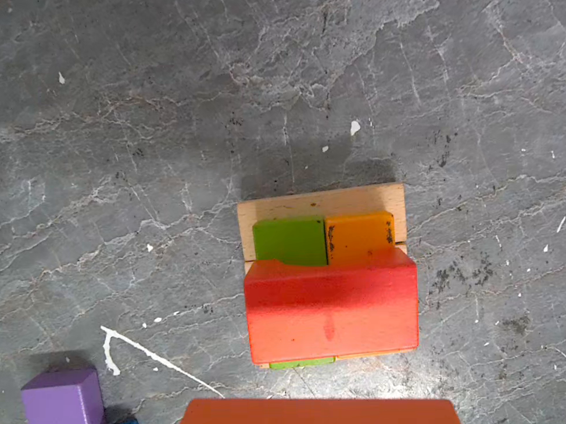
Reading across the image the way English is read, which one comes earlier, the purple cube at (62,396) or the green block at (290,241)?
the purple cube

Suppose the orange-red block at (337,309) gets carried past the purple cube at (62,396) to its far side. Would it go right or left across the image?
left

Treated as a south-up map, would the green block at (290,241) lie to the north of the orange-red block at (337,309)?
no

